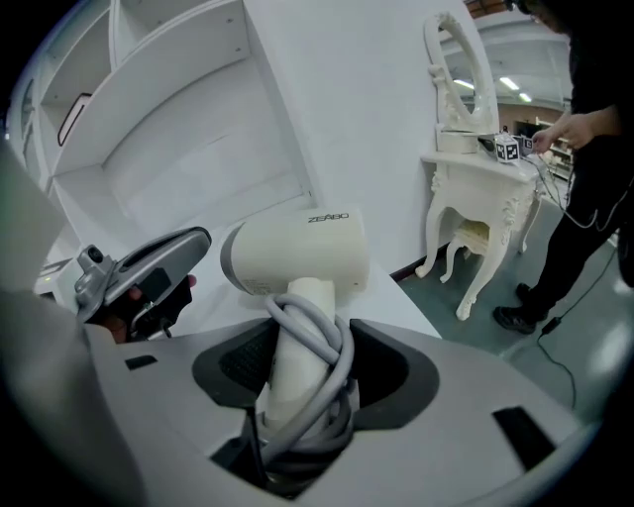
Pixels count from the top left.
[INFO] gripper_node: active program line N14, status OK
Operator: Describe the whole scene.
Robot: A pale hair dryer with a grey cord wrapped around its handle is held in a gripper in front of a white surface and white shelving. To the left, a hand holds another grey device. On the right, a person in dark clothes stands by an ornate white dressing table with an oval mirror.
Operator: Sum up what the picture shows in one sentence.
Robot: A wide-angle view shows a gripper around a white hair dryer beside white shelves, with a person standing near a dressing table in the background.
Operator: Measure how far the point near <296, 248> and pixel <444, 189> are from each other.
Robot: 793 mm
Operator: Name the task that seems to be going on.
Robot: Handling a hair dryer with a gripper
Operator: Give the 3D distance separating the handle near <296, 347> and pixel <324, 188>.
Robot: 545 mm
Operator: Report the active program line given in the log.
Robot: The active program line is N14.
